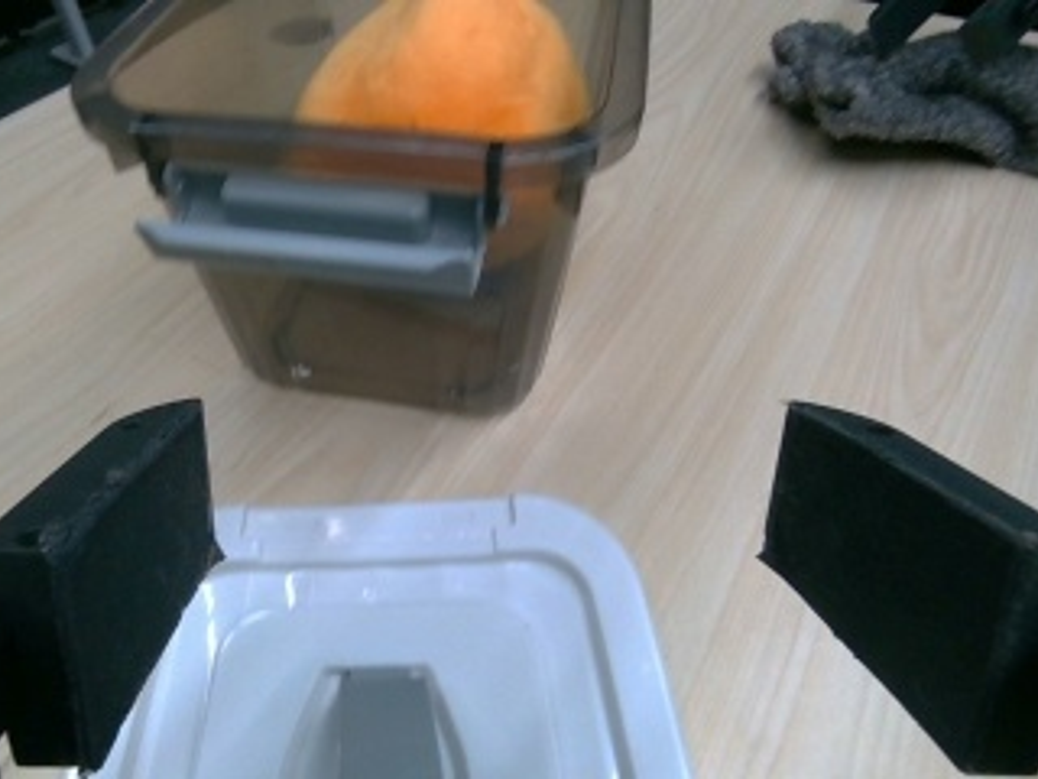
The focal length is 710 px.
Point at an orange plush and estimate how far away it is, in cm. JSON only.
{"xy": [449, 66], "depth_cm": 26.3}
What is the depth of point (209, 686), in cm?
21.7
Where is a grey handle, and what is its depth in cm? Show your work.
Location: (368, 235)
Endpoints: (175, 213), (481, 249)
Apparent span = √((481 − 175)² + (249 − 213)²) = 308 px
Physical span ≈ 8.8 cm
Depth = focal length × physical span ÷ apparent span = 710 × 8.8 ÷ 308 = 20.3 cm
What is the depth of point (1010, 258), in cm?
33.2
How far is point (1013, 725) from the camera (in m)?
0.067
